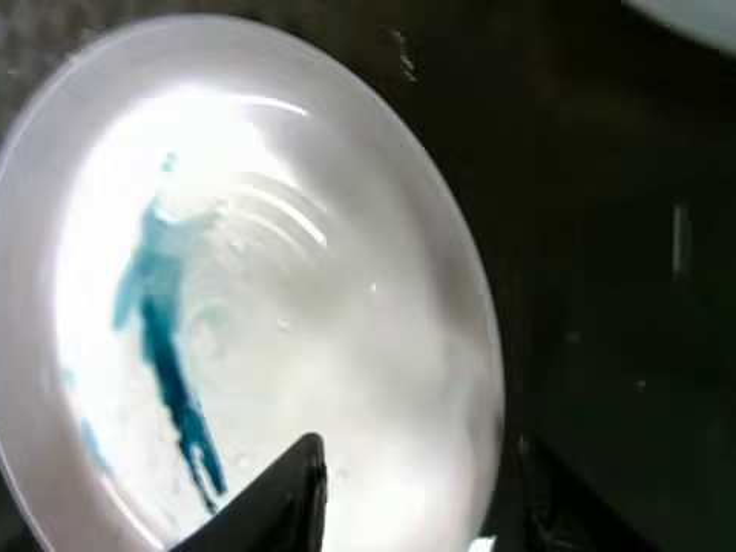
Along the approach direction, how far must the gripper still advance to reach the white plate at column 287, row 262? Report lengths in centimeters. 5.8 cm ahead.
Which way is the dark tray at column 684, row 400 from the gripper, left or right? Right, that's it.
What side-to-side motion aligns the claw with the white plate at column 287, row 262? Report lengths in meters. Just about 0.038 m to the left.
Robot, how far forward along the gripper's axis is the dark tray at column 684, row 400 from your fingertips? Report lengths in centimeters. Approximately 2.0 cm.
